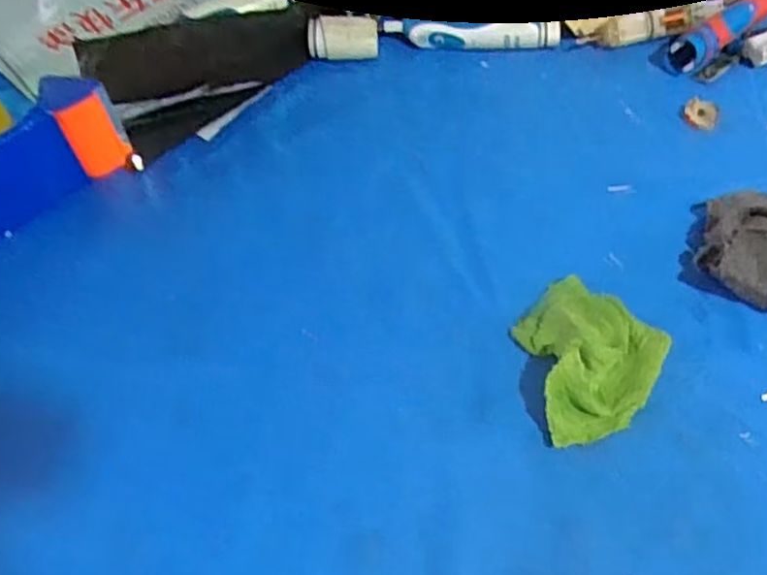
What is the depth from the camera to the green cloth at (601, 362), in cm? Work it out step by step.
Opposite edges: (641, 320), (553, 446)
Real size across the line of sight ≈ 9.1 cm
Size in pixels = sqrt((641 - 553)^2 + (446 - 320)^2) = 154 px
Focal length ≈ 720 px
Distance from the camera = focal length * real size / size in pixels = 720 * 9.1 / 154 = 42.5 cm
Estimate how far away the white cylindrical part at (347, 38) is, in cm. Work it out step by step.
Opposite edges: (306, 37), (378, 37)
Real size across the line of sight ≈ 5.9 cm
Size in pixels = 378 - 306 = 72 px
Distance from the camera = focal length * real size / size in pixels = 720 * 5.9 / 72 = 59.0 cm
